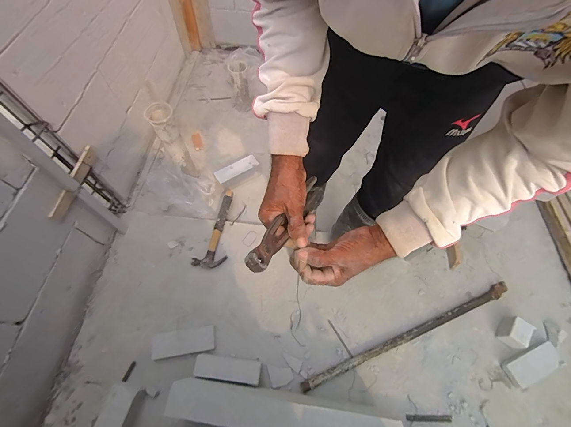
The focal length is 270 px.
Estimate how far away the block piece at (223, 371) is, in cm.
86.1
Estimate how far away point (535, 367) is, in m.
0.89
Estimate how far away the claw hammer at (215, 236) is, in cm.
108.6
